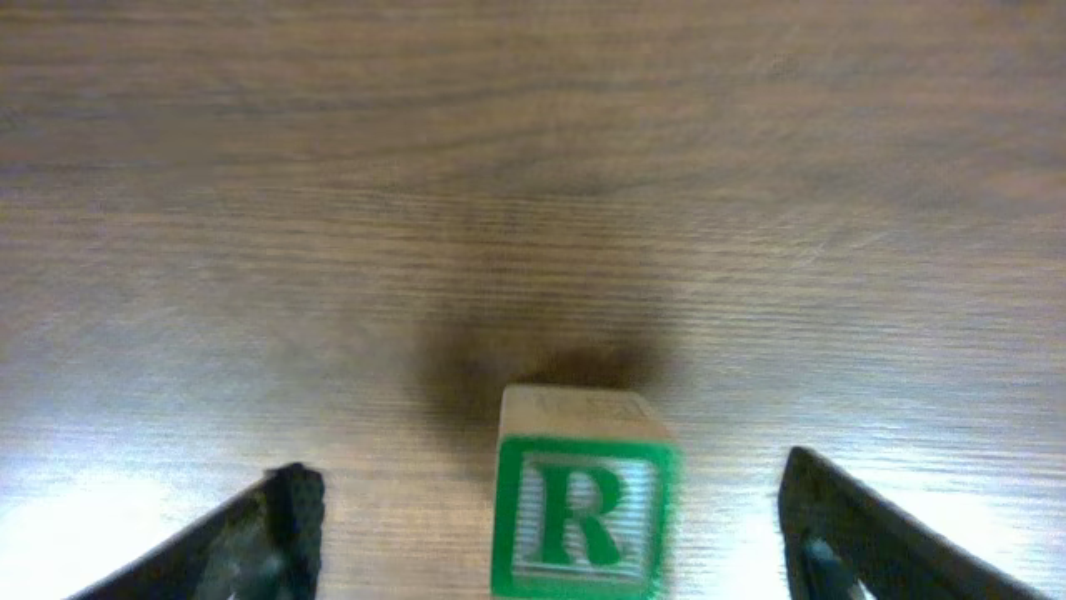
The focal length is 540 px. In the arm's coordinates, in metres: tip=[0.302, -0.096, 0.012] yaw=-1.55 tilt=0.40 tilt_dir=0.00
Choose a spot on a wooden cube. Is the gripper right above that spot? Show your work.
Wooden cube: at (587, 467)
Where the gripper would land: (527, 492)
Error right in the image ≈ 0.009 m
Error up in the image ≈ 0.008 m
Image right, in the arm's axes = (cos(yaw), sin(yaw)) = (cos(-1.55), sin(-1.55)) = (0.021, -1.000)
Image up, in the arm's axes = (-sin(yaw), cos(yaw)) = (1.000, 0.021)
Move = error right · image right + error up · image up = 0.009 · (0.021, -1.000) + 0.008 · (1.000, 0.021) = (0.008, -0.009) m
New position = tip + move = (0.302, -0.096) + (0.008, -0.009) = (0.310, -0.105) m
Length of the move = √(0.008² + (-0.009)²) = 0.012 m
Lined up (within 0.02 m)? 0.012 < 0.02, so yes
